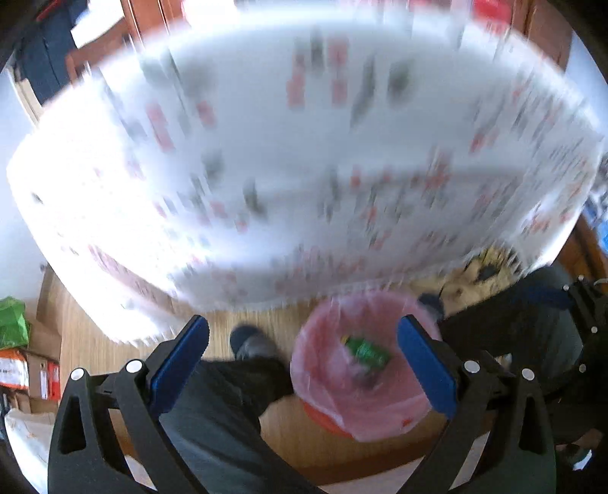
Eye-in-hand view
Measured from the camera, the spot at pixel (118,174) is 0.136 m away.
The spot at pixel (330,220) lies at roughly 0.222 m from the camera.
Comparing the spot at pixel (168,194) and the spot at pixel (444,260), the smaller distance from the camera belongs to the spot at pixel (168,194).
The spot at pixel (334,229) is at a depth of 0.236 m.
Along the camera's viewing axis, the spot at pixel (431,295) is 0.676 m out.
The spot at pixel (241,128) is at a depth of 0.128 m.
